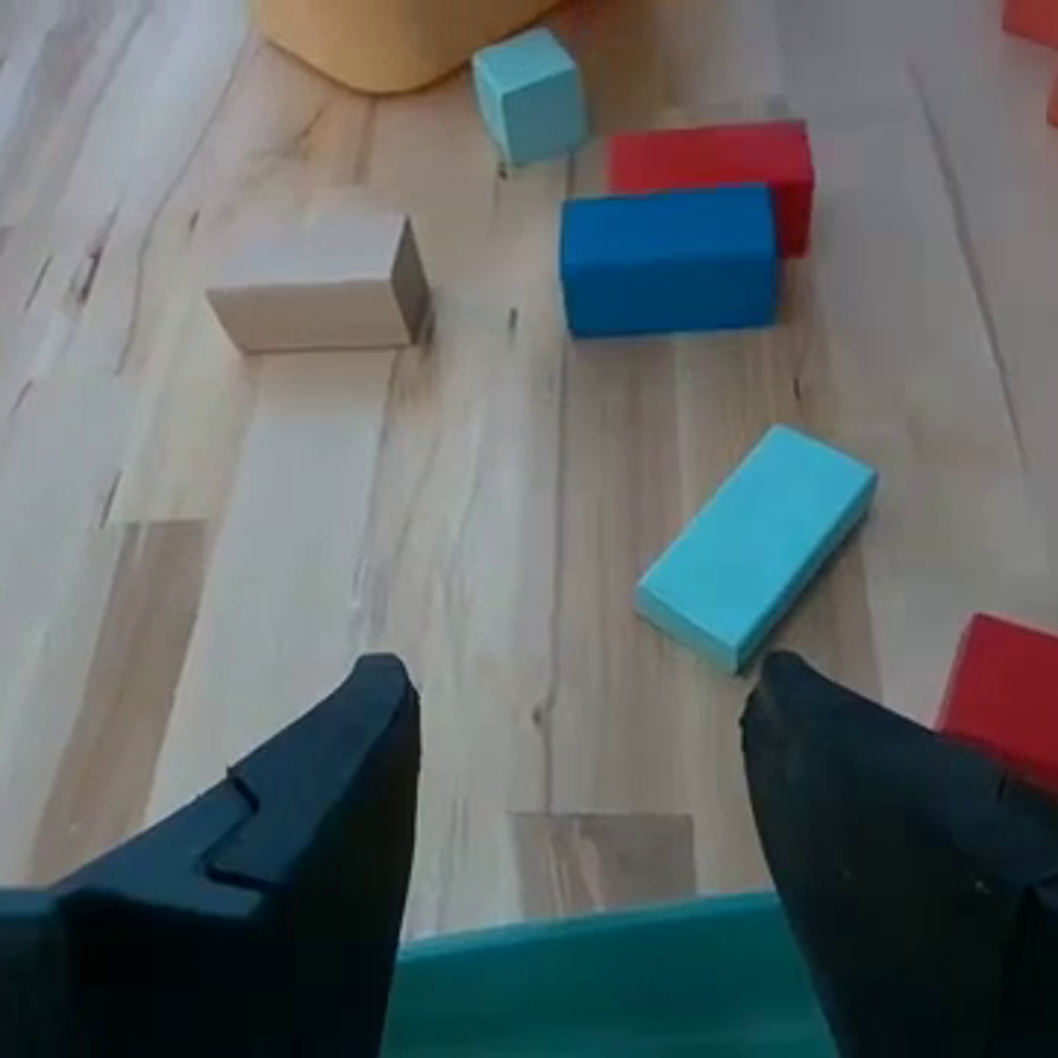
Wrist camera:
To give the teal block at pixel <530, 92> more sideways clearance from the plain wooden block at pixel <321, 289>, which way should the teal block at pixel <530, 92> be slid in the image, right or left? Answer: Right
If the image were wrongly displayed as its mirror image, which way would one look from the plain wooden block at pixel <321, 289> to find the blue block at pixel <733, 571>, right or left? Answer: Left
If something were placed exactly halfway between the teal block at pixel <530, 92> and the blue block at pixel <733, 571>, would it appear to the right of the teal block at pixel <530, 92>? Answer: Yes
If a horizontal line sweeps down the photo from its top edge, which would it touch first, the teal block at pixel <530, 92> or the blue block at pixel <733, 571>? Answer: The teal block
